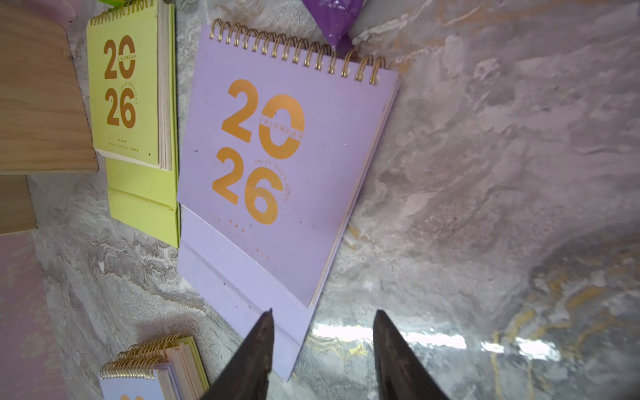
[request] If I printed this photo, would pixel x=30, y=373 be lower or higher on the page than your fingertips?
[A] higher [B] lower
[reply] B
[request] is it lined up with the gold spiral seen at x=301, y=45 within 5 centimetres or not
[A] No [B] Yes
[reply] A
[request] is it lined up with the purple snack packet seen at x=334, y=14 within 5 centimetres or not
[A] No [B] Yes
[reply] A
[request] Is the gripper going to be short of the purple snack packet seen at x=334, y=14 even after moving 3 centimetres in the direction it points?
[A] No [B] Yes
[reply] B
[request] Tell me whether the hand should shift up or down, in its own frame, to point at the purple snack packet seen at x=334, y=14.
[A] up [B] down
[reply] A
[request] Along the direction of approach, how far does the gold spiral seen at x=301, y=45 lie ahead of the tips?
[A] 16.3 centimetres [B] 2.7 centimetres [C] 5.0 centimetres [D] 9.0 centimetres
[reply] D
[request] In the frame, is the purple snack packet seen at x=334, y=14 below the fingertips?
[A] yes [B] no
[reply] B
